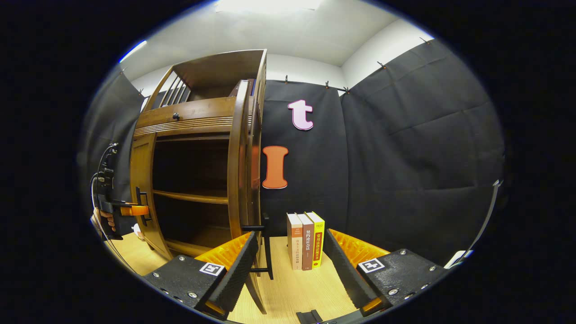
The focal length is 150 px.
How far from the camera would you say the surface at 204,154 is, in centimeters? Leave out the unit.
80.5

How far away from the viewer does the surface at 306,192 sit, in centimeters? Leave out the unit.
100.2

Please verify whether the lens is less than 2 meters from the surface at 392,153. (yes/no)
Yes.

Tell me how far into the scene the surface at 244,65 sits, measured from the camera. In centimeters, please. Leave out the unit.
66.3

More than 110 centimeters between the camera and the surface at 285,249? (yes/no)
No.

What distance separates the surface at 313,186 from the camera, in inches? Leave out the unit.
39.9

